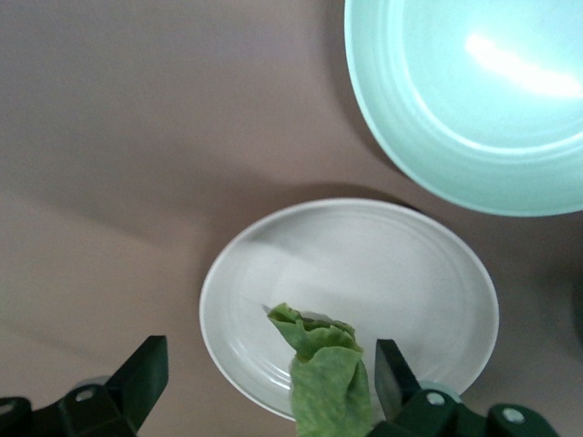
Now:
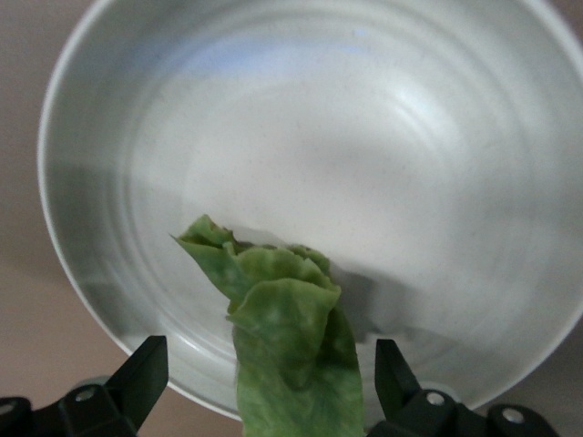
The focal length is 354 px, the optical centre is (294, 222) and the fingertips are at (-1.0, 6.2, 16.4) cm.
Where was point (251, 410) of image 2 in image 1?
[301, 414]
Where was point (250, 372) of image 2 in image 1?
[301, 392]
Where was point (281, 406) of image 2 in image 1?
[322, 412]
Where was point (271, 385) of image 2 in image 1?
[315, 400]
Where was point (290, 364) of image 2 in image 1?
[333, 390]
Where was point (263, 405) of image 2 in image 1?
[309, 411]
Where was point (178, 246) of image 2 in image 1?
[267, 319]
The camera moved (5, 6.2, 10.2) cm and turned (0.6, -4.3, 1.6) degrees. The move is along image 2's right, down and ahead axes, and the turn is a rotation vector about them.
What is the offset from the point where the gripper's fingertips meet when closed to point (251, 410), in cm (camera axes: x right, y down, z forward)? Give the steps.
Match in image 1: (301, 414)
Lens distortion: small
With the camera's turn undone = (301, 414) rotated by (-0.6, 4.3, -1.6) degrees = (333, 419)
Disparity in x = 333 − 251 = 82 px
Pixels from centre = 333 − 294 = 39 px
Depth = (focal length × move right − pixels from centre × move ahead) / disparity = (354 × 5 − 39 × 10.2) / 82 = (1770 − 397.8) / 82 = 1372.2 / 82 = 16.7 cm
Right of the camera = (x − centre x) × depth / focal length = (251 − 294) × 16.7 / 354 = -2.0 cm
Down from the camera = (y − centre y) × depth / focal length = (410 − 222) × 16.7 / 354 = 8.9 cm
From the fingertips = (right, down, depth) − fingertips = (-2.0, 8.9, 16.7) − (-1.0, 6.2, 16.4) = (-1.0, 2.7, 0.3) cm
Between the fingers? no
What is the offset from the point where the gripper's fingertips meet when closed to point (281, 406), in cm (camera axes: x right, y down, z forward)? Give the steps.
Match in image 1: (322, 412)
Lens distortion: small
With the camera's turn undone = (322, 412) rotated by (-0.6, 4.3, -1.6) degrees = (355, 417)
Disparity in x = 355 − 281 = 74 px
Pixels from centre = 355 − 294 = 61 px
Depth = (focal length × move right − pixels from centre × move ahead) / disparity = (354 × 5 − 61 × 10.2) / 74 = (1770 − 622.2) / 74 = 1147.8 / 74 = 15.5 cm
Right of the camera = (x − centre x) × depth / focal length = (281 − 294) × 15.5 / 354 = -0.6 cm
Down from the camera = (y − centre y) × depth / focal length = (406 − 222) × 15.5 / 354 = 8.1 cm
From the fingertips = (right, down, depth) − fingertips = (-0.6, 8.1, 15.5) − (-1.0, 6.2, 16.4) = (0.4, 1.9, -0.9) cm
Between the fingers? no
